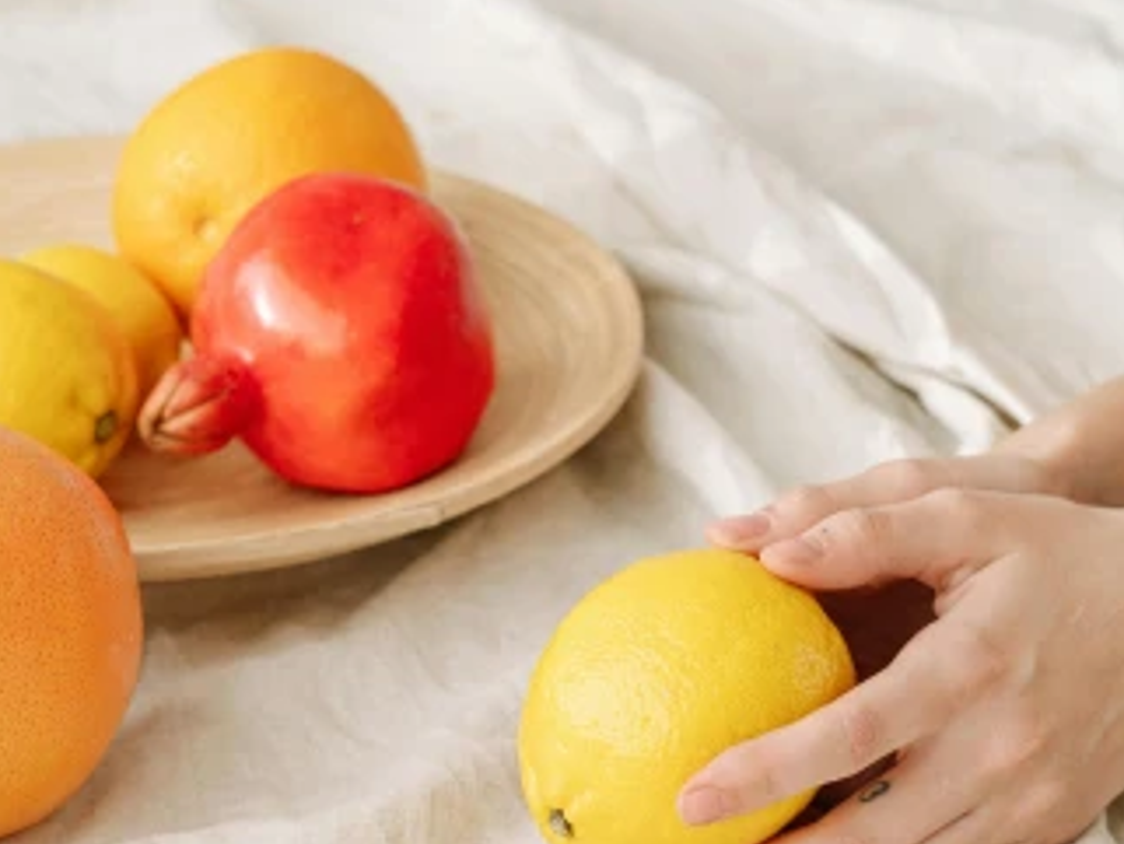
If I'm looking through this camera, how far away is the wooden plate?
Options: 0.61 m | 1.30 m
1.30 m
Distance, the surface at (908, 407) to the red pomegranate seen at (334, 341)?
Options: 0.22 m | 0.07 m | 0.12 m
0.22 m
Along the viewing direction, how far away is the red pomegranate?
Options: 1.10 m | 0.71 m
1.10 m
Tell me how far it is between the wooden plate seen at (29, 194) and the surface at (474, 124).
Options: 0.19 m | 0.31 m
0.19 m
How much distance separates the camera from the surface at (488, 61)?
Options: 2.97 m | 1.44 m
1.44 m
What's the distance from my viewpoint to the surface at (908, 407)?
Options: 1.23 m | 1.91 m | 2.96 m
1.23 m
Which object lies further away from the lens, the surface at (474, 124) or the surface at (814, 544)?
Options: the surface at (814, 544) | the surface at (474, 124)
the surface at (474, 124)
